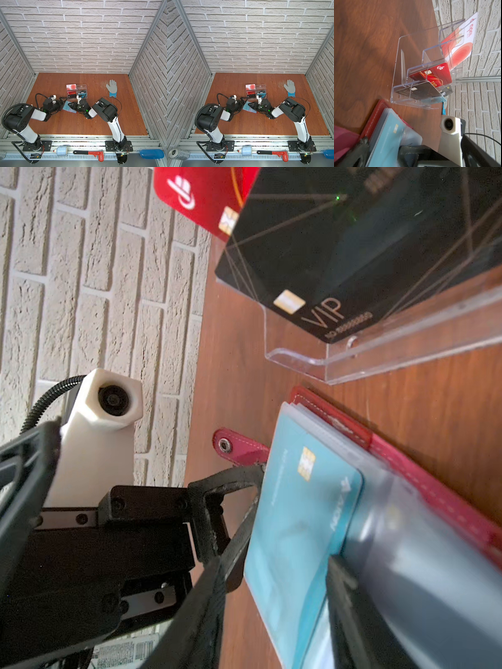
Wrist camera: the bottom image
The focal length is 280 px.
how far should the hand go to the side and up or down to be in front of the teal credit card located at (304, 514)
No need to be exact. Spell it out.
right by eleven millimetres, up by eight millimetres
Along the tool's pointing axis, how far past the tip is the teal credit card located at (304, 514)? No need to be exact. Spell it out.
sixteen millimetres
